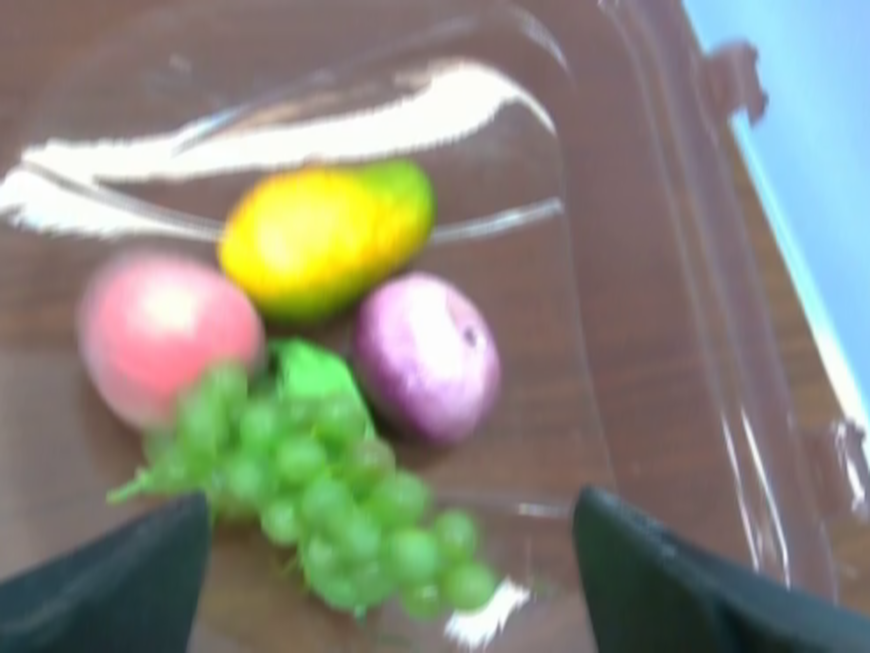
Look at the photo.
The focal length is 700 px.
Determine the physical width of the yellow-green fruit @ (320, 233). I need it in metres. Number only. 0.063
